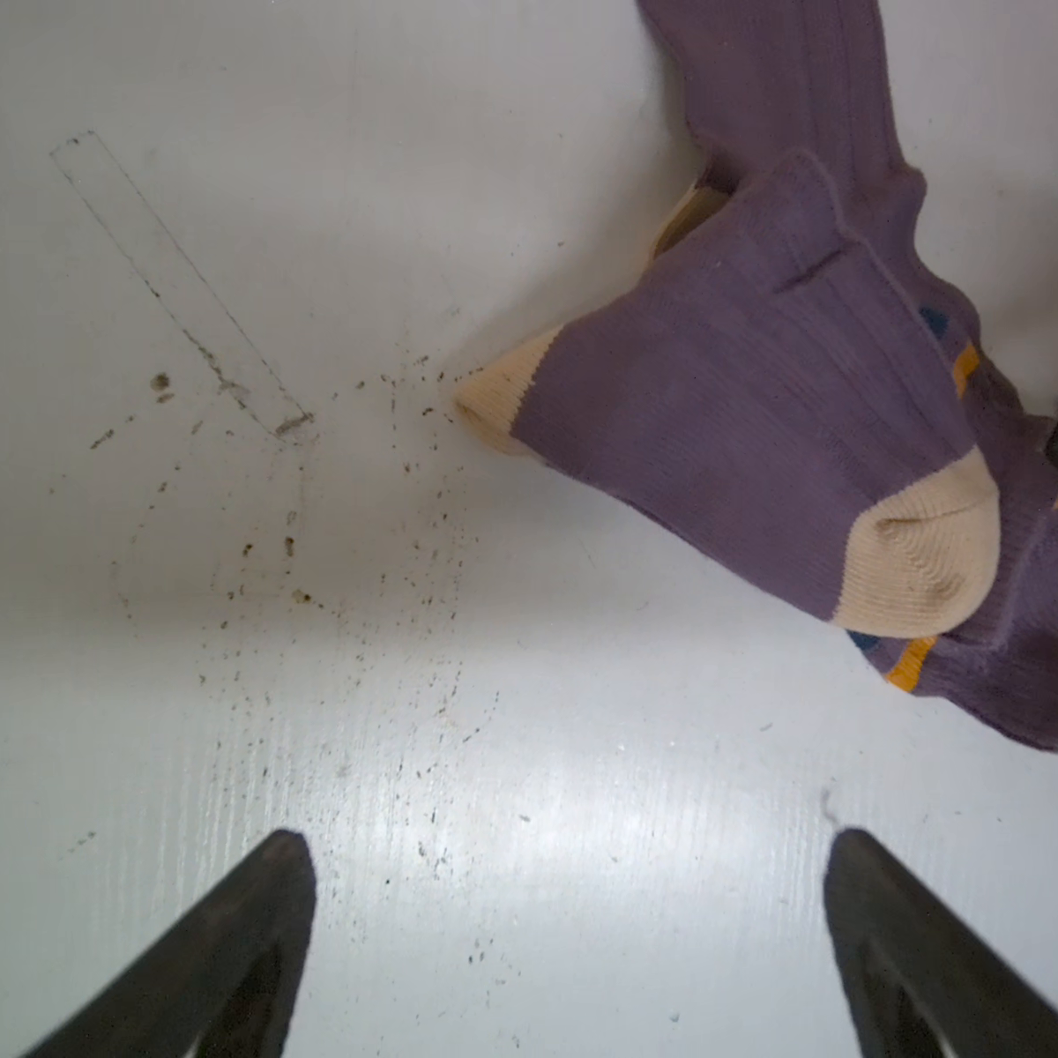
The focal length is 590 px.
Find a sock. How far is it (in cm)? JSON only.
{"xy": [741, 398], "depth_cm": 16.1}
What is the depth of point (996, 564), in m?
0.183
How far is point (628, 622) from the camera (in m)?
0.183
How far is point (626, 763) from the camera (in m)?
0.184
